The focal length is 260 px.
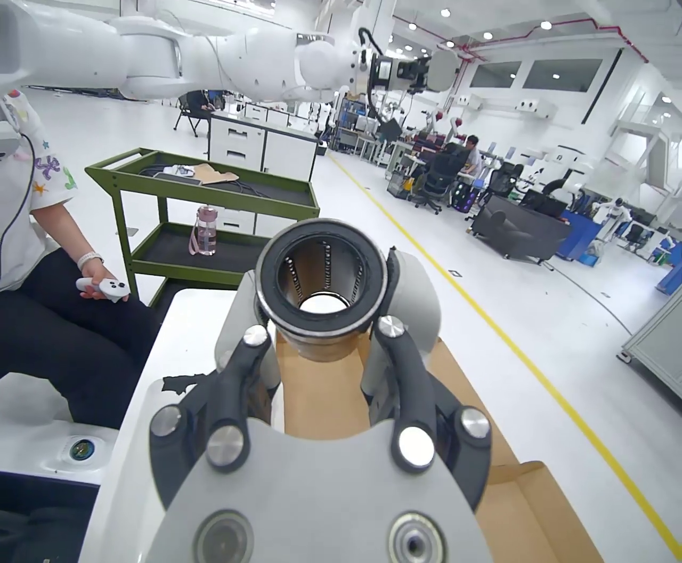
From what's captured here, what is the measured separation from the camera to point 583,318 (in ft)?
6.831

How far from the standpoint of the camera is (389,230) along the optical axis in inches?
106.73

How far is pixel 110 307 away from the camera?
638mm

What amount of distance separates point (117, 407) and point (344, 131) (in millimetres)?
5833

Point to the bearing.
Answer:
(322, 277)

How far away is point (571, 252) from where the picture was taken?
3022 mm

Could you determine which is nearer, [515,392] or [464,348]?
[515,392]

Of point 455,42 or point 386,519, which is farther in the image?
point 455,42

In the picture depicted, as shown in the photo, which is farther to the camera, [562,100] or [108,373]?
[562,100]

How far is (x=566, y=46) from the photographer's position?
4274 mm

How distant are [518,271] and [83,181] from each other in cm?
411.9

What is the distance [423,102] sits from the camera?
5630mm

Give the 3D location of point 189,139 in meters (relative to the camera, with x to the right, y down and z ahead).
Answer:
(-2.060, -1.800, 3.490)

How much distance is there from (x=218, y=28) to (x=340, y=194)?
449.8 centimetres

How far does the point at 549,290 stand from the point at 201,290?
295.8 centimetres

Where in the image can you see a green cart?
[159,212]

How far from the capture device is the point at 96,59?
0.312m

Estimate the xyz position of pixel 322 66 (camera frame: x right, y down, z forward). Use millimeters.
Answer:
(-25, -357, 440)

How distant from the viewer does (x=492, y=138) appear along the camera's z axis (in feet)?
18.282
